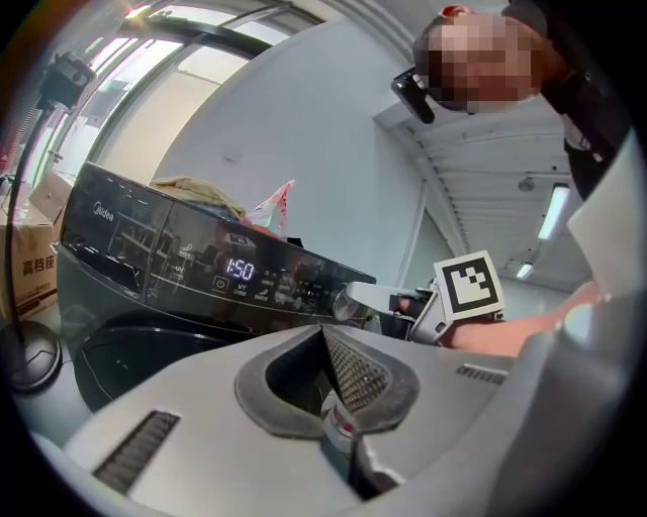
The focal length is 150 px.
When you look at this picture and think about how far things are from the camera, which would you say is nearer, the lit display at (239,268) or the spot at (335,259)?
The lit display at (239,268).
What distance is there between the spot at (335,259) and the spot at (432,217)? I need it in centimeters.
215.5 cm.
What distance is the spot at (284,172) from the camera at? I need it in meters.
0.896 m.
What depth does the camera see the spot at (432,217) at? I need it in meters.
2.217 m.
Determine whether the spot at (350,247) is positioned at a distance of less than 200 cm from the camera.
Yep.
